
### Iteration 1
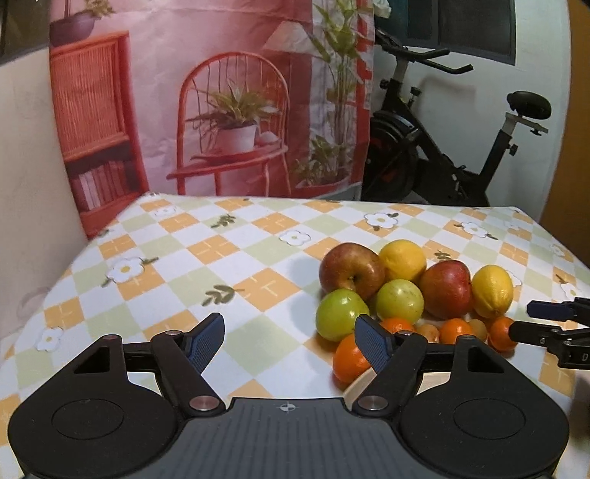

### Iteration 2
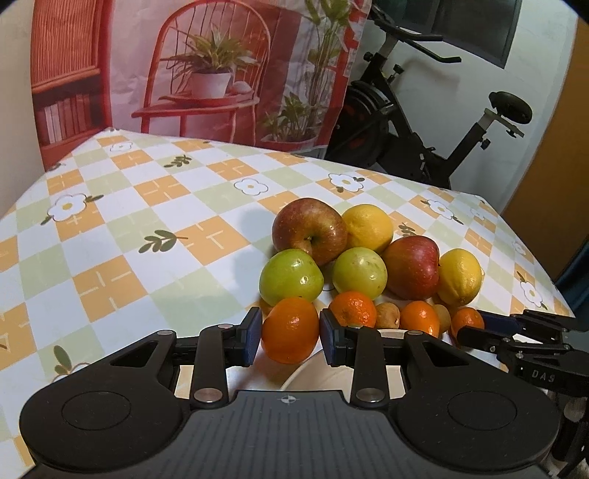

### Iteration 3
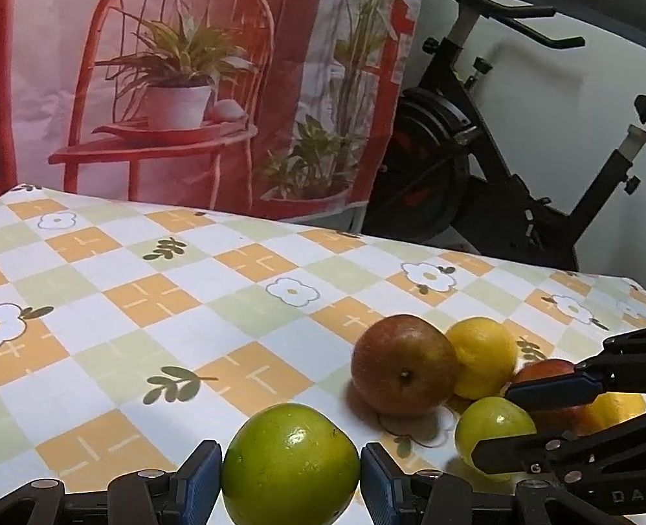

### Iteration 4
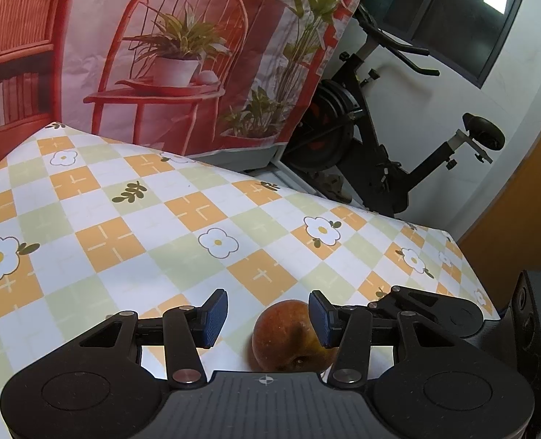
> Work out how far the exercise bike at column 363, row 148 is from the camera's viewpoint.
1.190m
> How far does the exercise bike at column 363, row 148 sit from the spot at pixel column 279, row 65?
0.546m
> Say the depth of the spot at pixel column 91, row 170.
0.289m
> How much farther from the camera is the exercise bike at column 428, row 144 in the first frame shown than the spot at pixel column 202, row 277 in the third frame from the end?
0.965m
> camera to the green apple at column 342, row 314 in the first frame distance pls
0.233m
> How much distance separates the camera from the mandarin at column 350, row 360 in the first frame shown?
0.198m
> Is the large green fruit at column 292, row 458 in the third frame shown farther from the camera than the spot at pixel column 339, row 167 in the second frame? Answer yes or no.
No
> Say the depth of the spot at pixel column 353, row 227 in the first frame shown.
0.439m
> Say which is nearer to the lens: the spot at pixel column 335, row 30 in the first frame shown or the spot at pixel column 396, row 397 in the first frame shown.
The spot at pixel column 396, row 397 in the first frame shown
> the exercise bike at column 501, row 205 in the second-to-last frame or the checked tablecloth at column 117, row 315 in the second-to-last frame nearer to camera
The checked tablecloth
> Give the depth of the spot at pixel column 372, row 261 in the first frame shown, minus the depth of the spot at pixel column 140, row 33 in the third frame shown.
-0.433m
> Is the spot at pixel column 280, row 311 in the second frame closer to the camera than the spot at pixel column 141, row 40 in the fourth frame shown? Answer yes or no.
Yes
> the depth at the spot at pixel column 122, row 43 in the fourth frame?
0.465m
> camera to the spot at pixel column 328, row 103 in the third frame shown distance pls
1.148m
